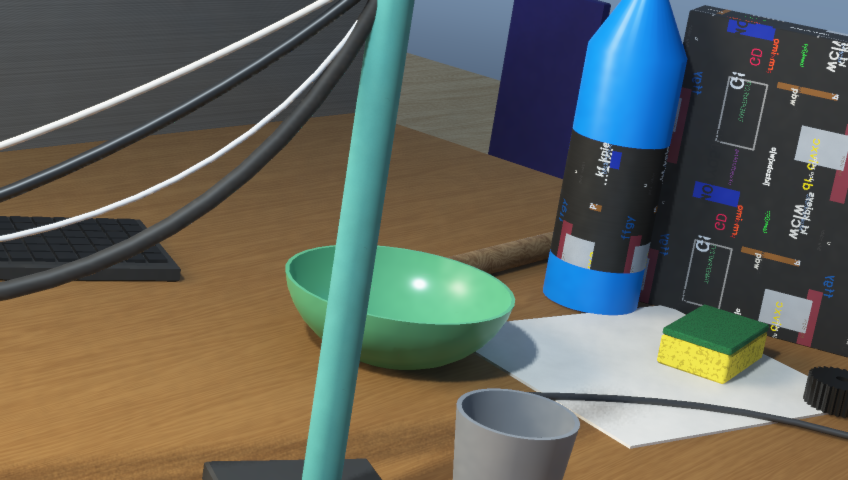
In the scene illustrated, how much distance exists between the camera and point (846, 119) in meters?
1.440

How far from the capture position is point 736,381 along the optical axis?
4.504 ft

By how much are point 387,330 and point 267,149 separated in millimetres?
335

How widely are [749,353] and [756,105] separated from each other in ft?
0.741

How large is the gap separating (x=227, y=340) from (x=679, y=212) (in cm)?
45.8

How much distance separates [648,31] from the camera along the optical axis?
4.675 ft

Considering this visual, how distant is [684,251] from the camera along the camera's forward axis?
1.520 meters

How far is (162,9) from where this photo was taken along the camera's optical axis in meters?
1.815

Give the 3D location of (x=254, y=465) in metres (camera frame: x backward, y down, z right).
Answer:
(-1.047, 0.142, -0.107)

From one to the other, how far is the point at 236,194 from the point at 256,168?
77.2cm

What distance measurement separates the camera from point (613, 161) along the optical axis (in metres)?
1.446

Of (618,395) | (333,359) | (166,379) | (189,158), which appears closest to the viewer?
(333,359)

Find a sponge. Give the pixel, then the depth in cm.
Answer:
(712, 343), 135.7 cm

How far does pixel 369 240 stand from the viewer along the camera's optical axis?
3.114 ft

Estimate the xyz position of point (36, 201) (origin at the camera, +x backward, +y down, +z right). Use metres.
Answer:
(-1.557, -0.036, -0.363)

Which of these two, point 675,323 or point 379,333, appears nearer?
point 379,333

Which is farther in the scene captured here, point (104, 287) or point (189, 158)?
point (189, 158)

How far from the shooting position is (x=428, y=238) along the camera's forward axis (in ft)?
5.378
